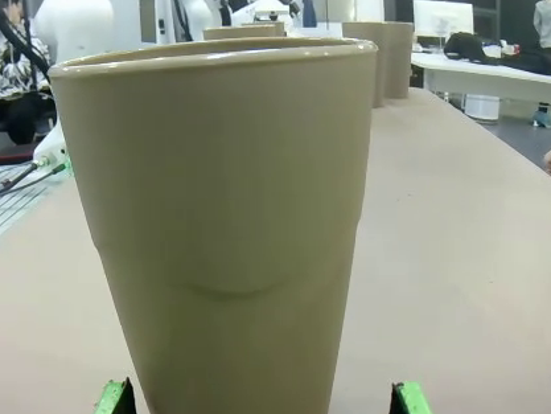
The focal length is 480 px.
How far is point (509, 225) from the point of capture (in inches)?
15.74

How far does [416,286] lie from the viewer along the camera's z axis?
31.3 centimetres

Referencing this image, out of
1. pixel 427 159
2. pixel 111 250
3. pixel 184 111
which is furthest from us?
pixel 427 159

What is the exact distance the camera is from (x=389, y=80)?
0.936 m

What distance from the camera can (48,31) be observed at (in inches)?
32.74

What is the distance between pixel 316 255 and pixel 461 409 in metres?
0.149

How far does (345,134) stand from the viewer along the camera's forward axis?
0.104m

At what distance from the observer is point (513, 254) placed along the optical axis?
35.0 cm

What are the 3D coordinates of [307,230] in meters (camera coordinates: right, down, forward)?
(0.007, 0.005, 0.108)

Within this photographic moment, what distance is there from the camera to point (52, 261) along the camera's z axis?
1.155 feet

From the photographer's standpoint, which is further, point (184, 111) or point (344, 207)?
point (344, 207)

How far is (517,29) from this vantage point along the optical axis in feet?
17.004

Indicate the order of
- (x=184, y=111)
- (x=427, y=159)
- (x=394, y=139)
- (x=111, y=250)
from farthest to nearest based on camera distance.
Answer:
(x=394, y=139), (x=427, y=159), (x=111, y=250), (x=184, y=111)

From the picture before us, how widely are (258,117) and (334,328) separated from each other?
7.2cm

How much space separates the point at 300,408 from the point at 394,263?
219 mm

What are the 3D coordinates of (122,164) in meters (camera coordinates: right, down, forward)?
(-0.032, -0.009, 0.097)

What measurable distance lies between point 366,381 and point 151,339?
0.144 metres

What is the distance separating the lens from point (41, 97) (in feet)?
9.637

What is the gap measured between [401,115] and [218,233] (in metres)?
0.779

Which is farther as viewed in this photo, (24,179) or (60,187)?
(24,179)

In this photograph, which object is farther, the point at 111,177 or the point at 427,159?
the point at 427,159

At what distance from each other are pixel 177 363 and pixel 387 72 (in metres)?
0.898

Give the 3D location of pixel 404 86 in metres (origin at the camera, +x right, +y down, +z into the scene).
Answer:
(0.272, -0.253, 0.965)
